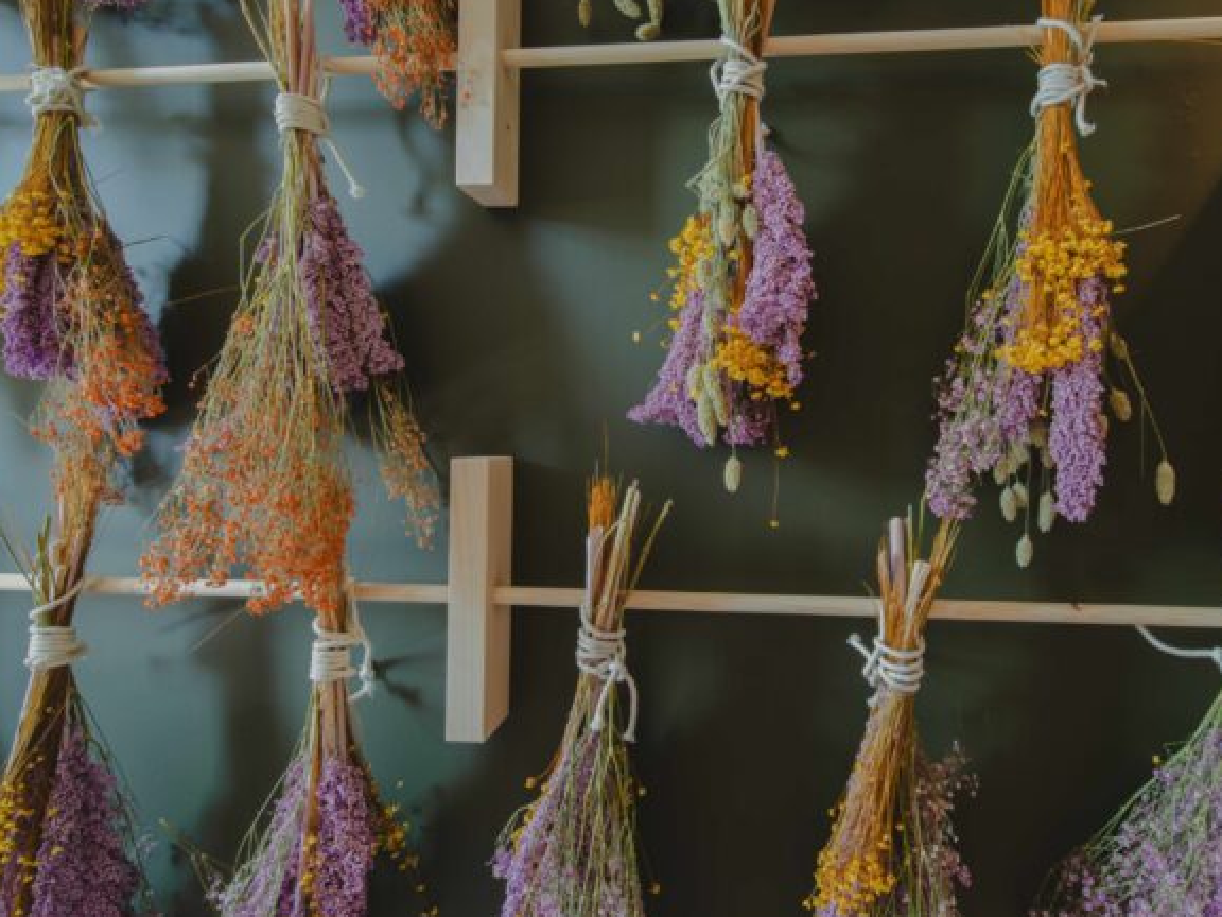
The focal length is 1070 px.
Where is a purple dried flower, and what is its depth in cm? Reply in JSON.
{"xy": [344, 302], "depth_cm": 70.5}
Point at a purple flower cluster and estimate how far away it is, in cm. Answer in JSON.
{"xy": [777, 268], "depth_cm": 65.5}
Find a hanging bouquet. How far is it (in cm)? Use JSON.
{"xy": [293, 366], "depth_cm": 67.4}
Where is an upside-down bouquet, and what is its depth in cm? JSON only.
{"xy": [1049, 285], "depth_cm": 64.8}
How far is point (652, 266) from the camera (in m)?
0.774
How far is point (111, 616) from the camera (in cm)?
80.3
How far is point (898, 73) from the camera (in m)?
0.757
